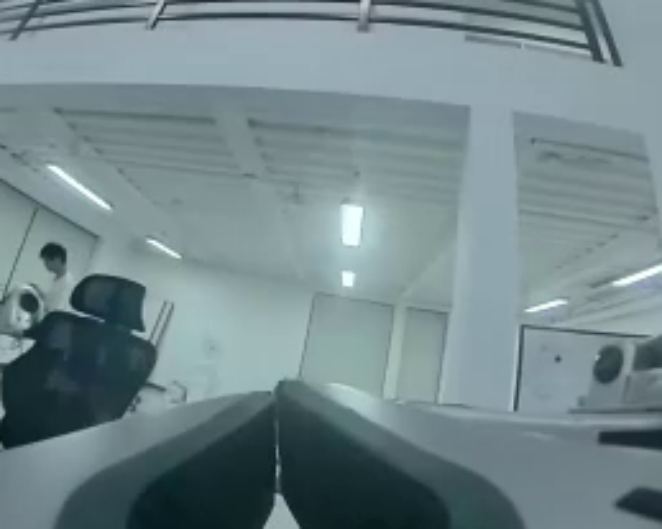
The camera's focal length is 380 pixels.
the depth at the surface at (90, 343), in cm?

Approximately 123.8 cm.

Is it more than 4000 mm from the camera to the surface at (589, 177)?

No

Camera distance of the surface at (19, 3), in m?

The depth is 2.391 m.

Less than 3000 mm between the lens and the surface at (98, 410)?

Yes

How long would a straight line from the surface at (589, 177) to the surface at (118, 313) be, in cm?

Around 310.9 cm.

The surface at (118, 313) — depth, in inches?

I'd estimate 51.3 in.

